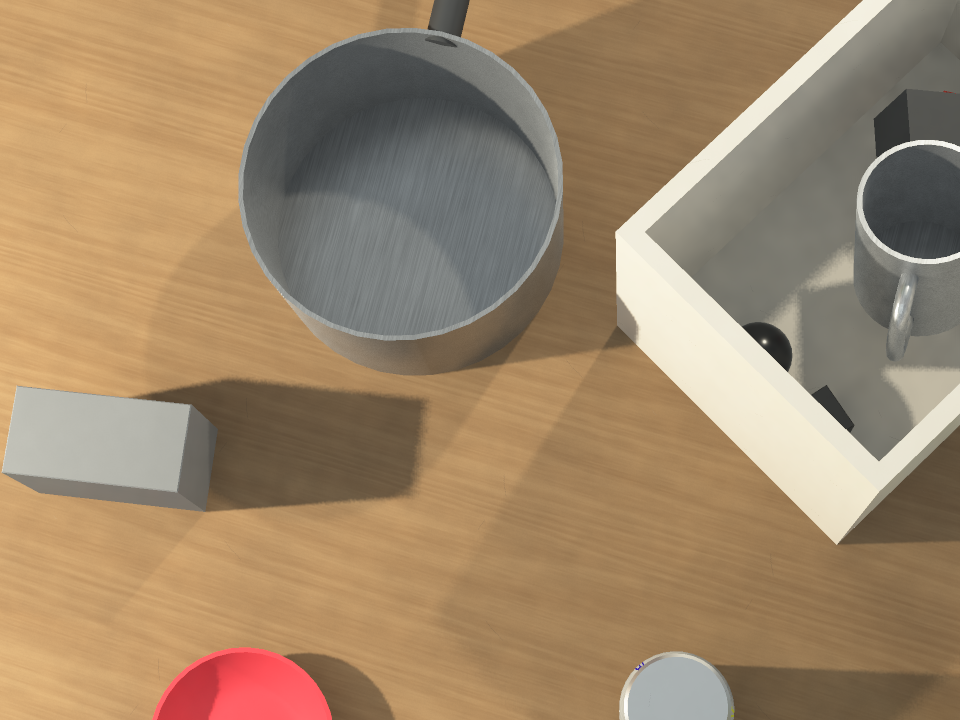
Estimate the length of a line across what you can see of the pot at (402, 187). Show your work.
True size ~ 22.1 cm
Edge pixels: (321, 51), (499, 349)
Apparent size = sqrt((499 - 321)**2 + (349 - 51)**2) = 347 px
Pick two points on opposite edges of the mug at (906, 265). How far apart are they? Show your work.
True size ~ 12.0 cm
Edge pixels: (906, 142), (906, 347)
Apparent size = 347 - 142 = 205 px
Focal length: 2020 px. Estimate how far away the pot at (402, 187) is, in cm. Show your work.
Distance = focal length * true size / apparent size = 2020 * 22.1 / 347 = 128.7 cm
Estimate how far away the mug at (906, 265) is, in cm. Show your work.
Distance = focal length * true size / apparent size = 2020 * 12.0 / 205 = 118.2 cm
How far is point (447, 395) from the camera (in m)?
1.32
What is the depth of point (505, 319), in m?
1.26
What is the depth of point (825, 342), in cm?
130.8
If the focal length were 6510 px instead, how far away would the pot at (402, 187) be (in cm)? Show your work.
Distance = focal length * true size / apparent size = 6510 * 22.1 / 347 = 414.6 cm
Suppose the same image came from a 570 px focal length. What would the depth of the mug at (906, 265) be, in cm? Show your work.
Distance = focal length * true size / apparent size = 570 * 12.0 / 205 = 33.4 cm
